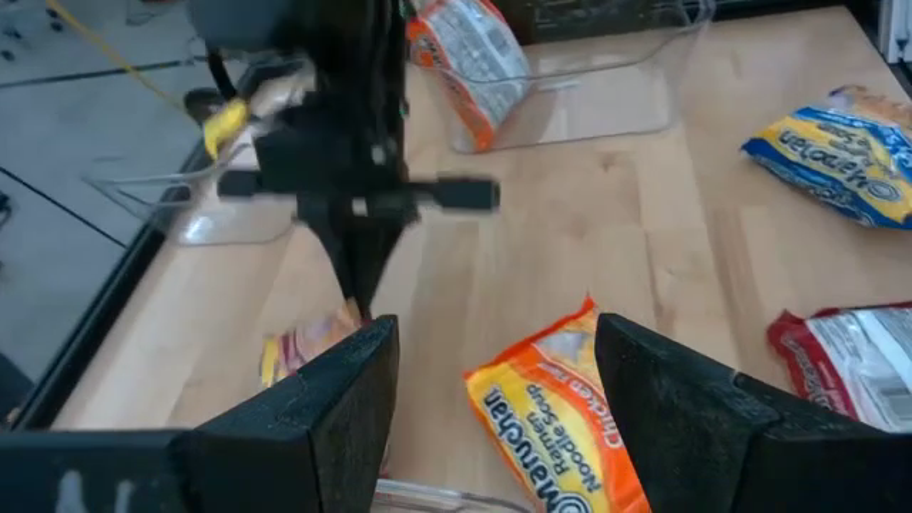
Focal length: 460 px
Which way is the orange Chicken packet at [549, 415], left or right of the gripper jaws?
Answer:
right
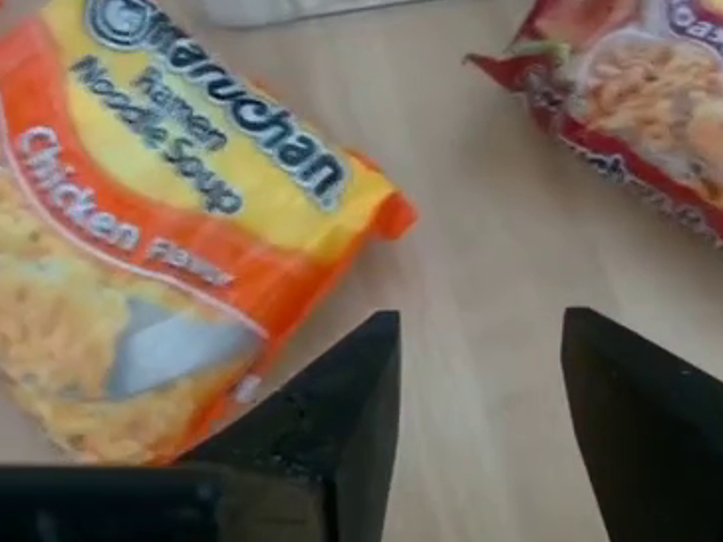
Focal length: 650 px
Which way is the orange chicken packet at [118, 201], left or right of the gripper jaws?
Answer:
left
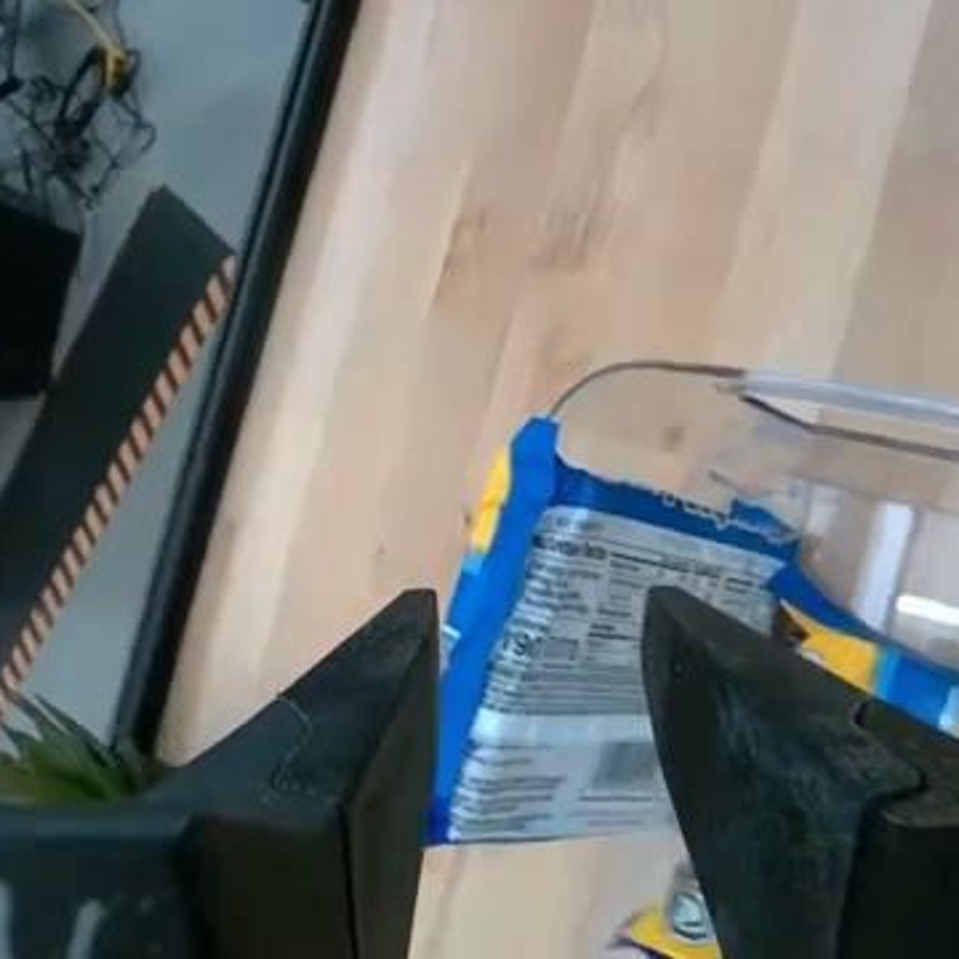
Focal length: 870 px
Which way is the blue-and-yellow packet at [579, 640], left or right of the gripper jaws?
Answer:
right
